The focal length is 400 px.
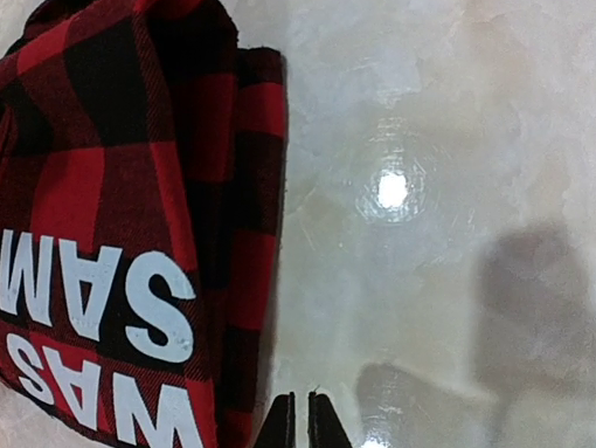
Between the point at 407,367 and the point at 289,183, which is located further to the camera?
the point at 289,183

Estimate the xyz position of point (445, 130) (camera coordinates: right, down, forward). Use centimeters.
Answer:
(5.3, -3.3, 13.2)

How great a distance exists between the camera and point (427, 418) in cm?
13.0

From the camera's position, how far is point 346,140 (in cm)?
14.7

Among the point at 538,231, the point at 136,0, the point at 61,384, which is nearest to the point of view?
the point at 136,0

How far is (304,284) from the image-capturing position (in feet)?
0.494

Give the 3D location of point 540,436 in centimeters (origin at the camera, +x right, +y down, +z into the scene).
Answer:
(8.8, 7.9, 11.3)

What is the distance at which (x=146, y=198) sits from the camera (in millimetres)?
119

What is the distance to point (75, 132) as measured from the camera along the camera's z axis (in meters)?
0.132

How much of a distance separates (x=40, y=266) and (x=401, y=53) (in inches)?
6.43

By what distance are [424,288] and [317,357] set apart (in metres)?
0.049

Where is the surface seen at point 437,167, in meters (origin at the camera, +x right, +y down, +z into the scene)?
(0.049, -0.019, 0.133)

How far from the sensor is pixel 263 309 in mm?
154

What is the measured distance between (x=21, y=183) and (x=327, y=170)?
0.435 feet

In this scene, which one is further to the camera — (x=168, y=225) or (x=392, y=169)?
(x=392, y=169)

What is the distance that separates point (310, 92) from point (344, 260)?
0.067 meters

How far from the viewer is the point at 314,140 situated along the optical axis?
15.1cm

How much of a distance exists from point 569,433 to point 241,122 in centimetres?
17.4

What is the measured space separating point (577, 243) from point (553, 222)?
0.012 m

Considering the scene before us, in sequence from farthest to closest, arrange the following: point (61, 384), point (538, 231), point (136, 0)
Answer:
point (61, 384) > point (538, 231) > point (136, 0)

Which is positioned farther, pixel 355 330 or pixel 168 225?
pixel 355 330

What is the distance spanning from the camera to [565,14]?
0.373ft

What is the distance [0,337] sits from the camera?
5.72 inches
